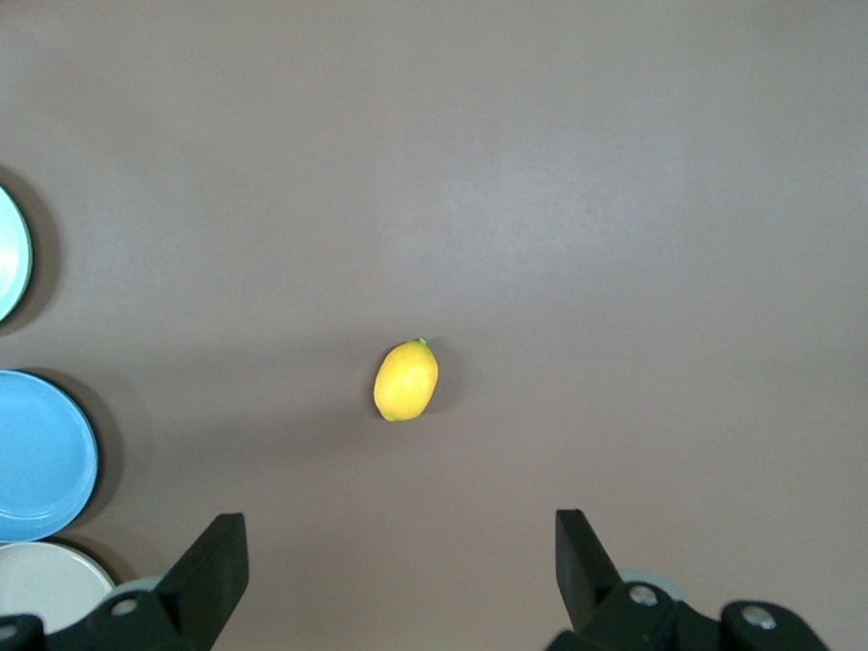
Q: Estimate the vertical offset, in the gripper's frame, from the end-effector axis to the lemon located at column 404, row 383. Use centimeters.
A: down by 3.8
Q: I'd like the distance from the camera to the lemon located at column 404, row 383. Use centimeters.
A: 52.6
